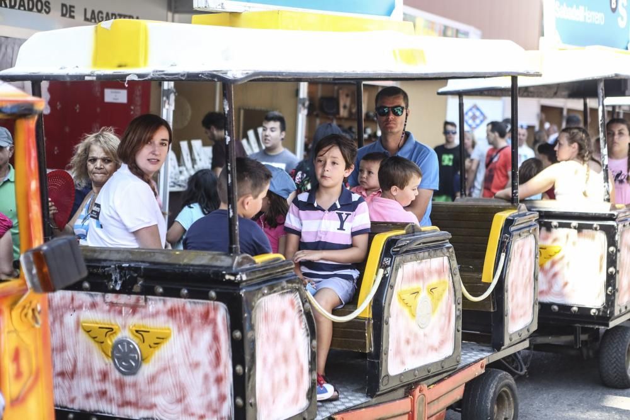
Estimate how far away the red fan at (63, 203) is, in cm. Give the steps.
Opposite edges: (59, 169), (62, 229)
Physical size ≈ 32.9 cm
Apparent size = √((62 − 59)² + (229 − 169)²) = 60 px
Focal length ≈ 910 px
Distance = focal length × physical size / apparent size = 910 × 32.9 / 60 = 499.0 cm
